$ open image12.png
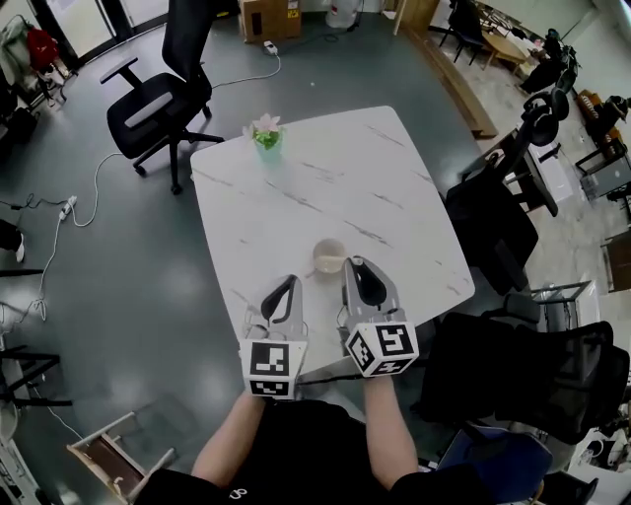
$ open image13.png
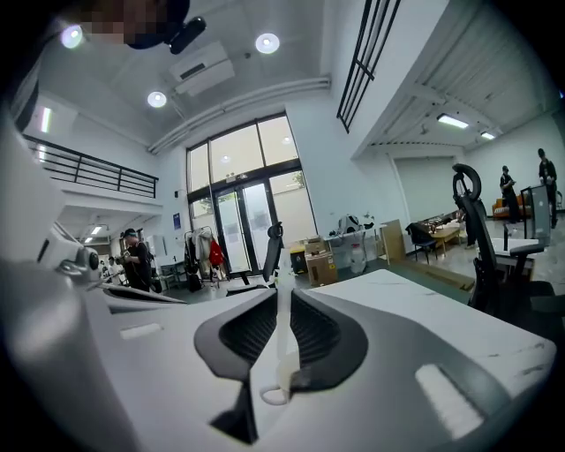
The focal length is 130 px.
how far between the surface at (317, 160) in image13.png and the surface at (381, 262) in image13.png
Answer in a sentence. Going straight from the surface at (317, 160) in image13.png to the surface at (381, 262) in image13.png covers 2.62 metres.
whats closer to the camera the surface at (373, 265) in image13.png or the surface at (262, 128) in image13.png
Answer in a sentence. Of the surface at (373, 265) in image13.png and the surface at (262, 128) in image13.png, the camera is closer to the surface at (373, 265) in image13.png.
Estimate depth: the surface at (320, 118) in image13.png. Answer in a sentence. The distance between the camera and the surface at (320, 118) in image13.png comes out to 2.87 metres.
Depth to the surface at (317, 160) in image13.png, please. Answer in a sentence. The surface at (317, 160) in image13.png is at a depth of 2.90 metres.
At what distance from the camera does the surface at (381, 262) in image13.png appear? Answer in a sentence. From where the picture was taken, the surface at (381, 262) in image13.png is about 2.23 metres away.
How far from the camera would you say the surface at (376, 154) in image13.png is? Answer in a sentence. The range from the camera to the surface at (376, 154) in image13.png is 2.66 metres.
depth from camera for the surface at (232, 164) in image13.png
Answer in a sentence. The surface at (232, 164) in image13.png appears at a camera distance of 3.46 metres.
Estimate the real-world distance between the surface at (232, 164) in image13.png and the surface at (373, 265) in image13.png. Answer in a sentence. The vector from the surface at (232, 164) in image13.png to the surface at (373, 265) in image13.png has a length of 4.22 metres.
